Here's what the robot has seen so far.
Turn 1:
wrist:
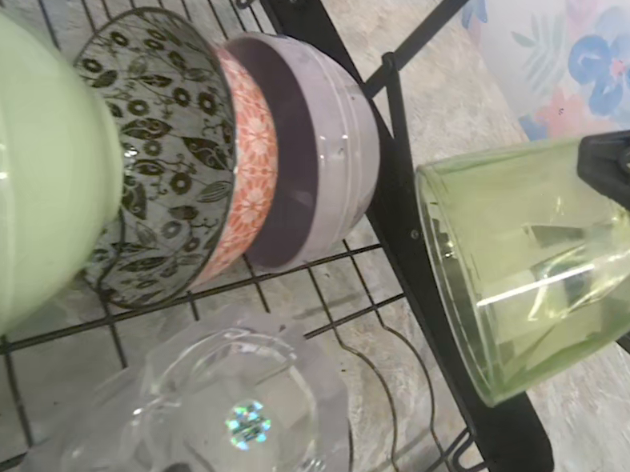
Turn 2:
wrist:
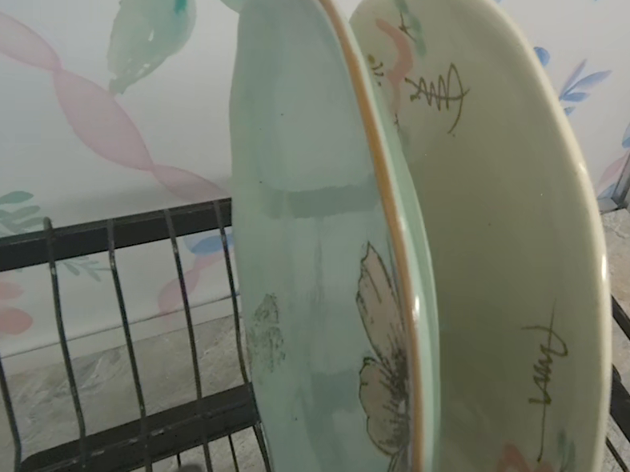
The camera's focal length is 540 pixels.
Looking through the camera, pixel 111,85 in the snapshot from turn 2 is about 0.43 m away.
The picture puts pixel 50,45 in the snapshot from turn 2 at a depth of 0.40 m.
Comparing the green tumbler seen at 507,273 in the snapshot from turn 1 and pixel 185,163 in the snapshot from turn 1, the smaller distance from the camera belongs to the green tumbler seen at 507,273 in the snapshot from turn 1.
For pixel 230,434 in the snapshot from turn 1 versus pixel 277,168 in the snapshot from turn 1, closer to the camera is pixel 230,434 in the snapshot from turn 1.
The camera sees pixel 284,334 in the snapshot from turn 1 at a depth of 0.19 m.
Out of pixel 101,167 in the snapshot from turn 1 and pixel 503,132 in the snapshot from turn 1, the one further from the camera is pixel 503,132 in the snapshot from turn 1.
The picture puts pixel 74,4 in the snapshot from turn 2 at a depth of 0.39 m.
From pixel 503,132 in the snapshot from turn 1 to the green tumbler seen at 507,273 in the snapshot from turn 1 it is 0.52 m.
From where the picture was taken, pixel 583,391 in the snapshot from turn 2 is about 0.12 m away.
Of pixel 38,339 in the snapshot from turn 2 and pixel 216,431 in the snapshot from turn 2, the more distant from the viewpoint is pixel 38,339 in the snapshot from turn 2.
